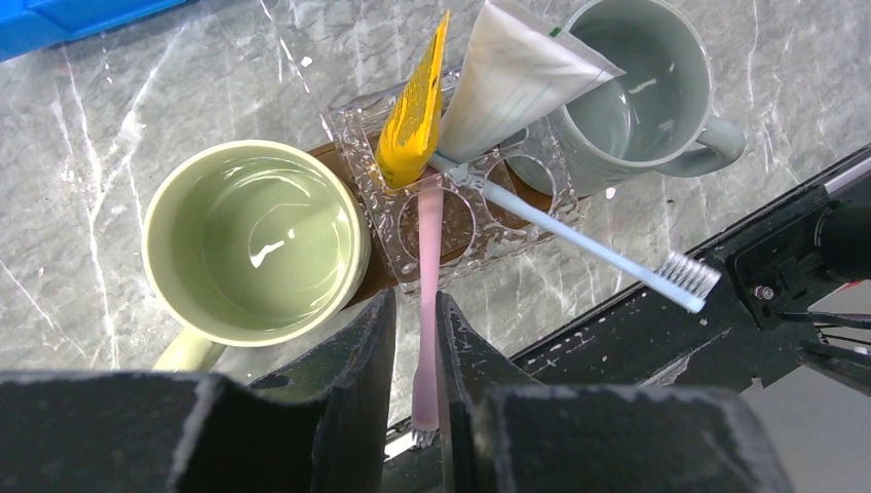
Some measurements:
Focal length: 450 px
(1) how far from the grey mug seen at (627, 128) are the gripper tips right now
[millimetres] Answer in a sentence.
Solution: The grey mug seen at (627, 128) is located 231mm from the end effector's fingertips.
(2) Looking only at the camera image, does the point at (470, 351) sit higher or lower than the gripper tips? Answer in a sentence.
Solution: In the camera image, the point at (470, 351) appears lower than the gripper tips.
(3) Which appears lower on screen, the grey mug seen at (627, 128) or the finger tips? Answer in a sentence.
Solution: The finger tips are lower in the image.
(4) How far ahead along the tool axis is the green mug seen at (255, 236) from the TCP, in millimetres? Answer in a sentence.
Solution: In the gripper's forward direction, the gap from the tips to the green mug seen at (255, 236) measures 95mm.
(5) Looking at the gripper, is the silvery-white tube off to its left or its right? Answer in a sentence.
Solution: The silvery-white tube lies to the gripper's right.
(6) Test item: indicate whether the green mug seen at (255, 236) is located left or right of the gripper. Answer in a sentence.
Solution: To center on the green mug seen at (255, 236), the arm must translate left.
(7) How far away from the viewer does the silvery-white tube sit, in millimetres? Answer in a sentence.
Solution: The estimated depth of the silvery-white tube from the camera is 157mm.
